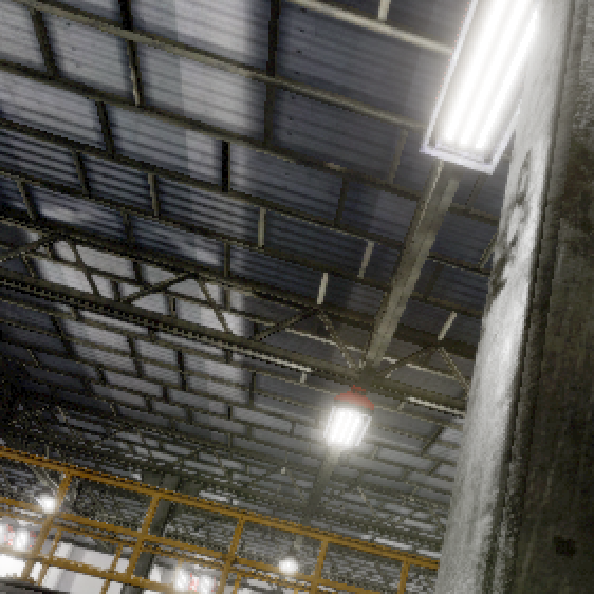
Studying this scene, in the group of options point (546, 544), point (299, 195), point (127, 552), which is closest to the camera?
point (546, 544)

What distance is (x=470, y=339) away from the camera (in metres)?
10.1

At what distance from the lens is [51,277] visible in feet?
40.0

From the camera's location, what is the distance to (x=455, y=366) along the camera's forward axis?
10.0 meters

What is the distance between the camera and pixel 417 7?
628 centimetres

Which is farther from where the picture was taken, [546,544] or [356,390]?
[356,390]

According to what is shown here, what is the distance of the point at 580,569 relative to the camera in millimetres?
1001

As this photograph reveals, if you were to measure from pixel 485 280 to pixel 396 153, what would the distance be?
7.70ft

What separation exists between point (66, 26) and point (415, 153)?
3.71 meters

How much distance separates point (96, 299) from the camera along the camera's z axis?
33.2 feet

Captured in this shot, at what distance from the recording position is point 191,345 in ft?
42.3

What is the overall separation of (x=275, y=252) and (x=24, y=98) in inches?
133

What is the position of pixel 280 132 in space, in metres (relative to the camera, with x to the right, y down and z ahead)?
(-0.12, -1.72, 7.94)

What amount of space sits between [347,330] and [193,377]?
443cm

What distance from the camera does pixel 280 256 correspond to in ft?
31.8

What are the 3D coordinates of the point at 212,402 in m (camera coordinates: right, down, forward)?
(-1.77, 2.40, 14.94)

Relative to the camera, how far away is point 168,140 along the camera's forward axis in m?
8.60

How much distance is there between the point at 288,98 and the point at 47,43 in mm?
2539

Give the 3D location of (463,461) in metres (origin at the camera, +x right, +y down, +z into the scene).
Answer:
(0.37, 0.37, 1.43)

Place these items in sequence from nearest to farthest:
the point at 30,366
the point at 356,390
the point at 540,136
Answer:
the point at 540,136 < the point at 356,390 < the point at 30,366

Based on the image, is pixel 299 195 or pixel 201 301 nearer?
pixel 299 195

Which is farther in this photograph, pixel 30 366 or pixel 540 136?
pixel 30 366

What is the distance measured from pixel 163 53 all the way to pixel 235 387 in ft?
24.6
